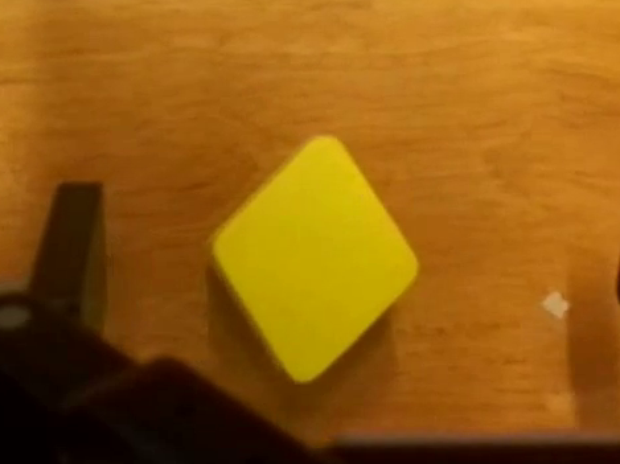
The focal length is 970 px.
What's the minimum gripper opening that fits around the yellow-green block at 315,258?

3.2 cm

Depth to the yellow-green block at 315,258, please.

17.9 cm

